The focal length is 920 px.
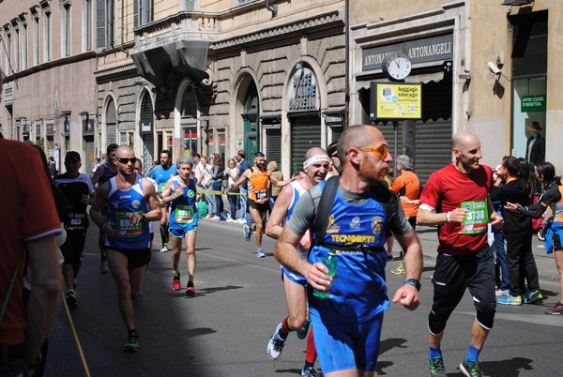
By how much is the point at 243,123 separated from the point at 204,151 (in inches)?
115

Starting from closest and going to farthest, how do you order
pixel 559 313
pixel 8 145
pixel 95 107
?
pixel 8 145, pixel 559 313, pixel 95 107

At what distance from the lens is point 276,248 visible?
507 centimetres

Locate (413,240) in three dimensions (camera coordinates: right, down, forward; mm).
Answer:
(744, 294, 5207)

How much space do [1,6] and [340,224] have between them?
69.8m

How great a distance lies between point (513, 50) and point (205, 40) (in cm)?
1560

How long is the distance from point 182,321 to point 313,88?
17.5 meters

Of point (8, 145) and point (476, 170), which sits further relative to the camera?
point (476, 170)

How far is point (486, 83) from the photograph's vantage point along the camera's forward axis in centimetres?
2009

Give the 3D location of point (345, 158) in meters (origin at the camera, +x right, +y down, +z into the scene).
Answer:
(0.35, -0.17, 5.04)

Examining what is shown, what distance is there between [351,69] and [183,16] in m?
9.99

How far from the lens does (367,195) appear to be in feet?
16.4

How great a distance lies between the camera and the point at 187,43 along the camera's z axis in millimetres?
32875

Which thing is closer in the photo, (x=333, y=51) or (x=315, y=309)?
(x=315, y=309)

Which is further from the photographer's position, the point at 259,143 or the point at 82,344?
the point at 259,143

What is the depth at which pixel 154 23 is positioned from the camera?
35688 mm

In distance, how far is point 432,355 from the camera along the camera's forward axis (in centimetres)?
719

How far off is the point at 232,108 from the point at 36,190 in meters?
28.6

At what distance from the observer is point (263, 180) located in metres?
17.5

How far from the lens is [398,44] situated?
2314 centimetres

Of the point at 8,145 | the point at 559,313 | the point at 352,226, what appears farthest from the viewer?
the point at 559,313

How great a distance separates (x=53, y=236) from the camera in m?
3.50

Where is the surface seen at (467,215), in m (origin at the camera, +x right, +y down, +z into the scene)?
(1.44, 0.21, 7.13)
